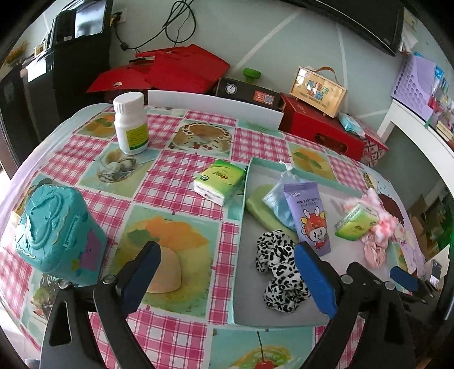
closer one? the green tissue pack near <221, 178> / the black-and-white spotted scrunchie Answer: black-and-white spotted scrunchie
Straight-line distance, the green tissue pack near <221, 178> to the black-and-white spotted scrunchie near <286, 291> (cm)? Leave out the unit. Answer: 15.7
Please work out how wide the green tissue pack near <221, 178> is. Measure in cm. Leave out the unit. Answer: 5.0
